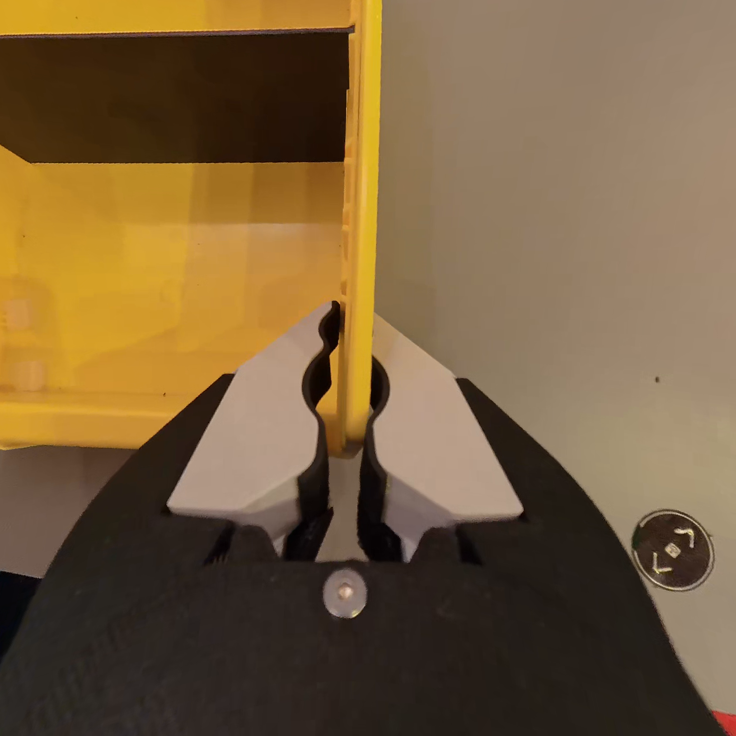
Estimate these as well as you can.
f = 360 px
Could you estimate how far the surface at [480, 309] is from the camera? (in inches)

7.5 inches

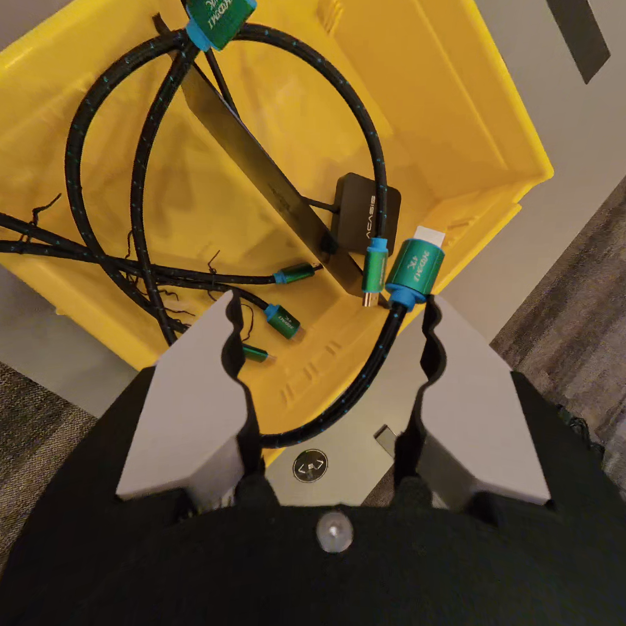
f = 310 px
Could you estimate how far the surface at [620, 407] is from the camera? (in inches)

55.2 inches

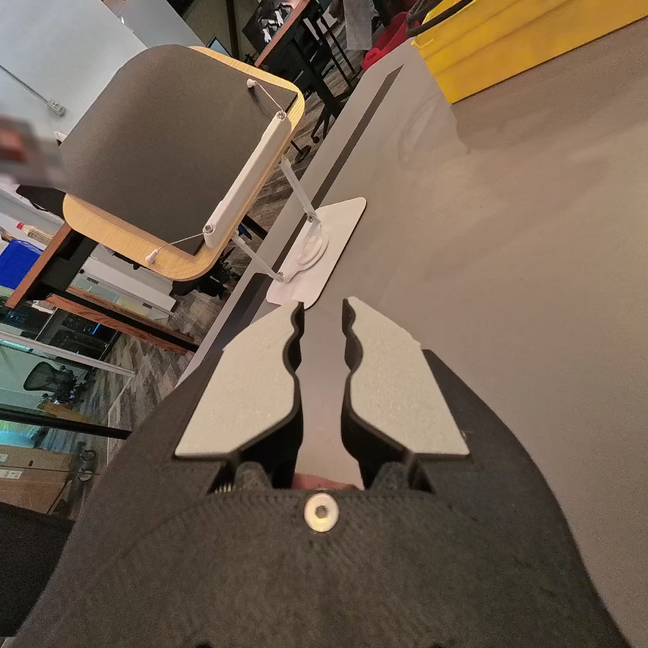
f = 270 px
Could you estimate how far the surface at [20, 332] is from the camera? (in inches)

189.6 inches

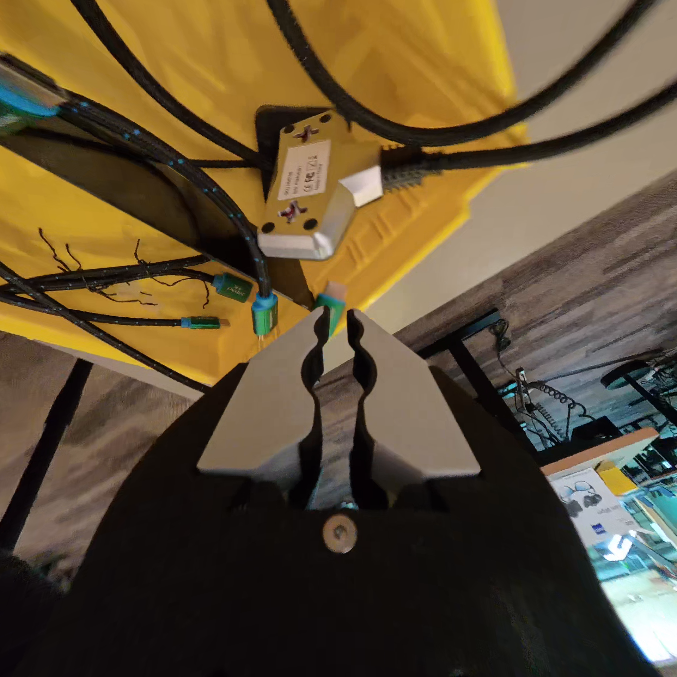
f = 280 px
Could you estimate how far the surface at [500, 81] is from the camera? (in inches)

4.4 inches

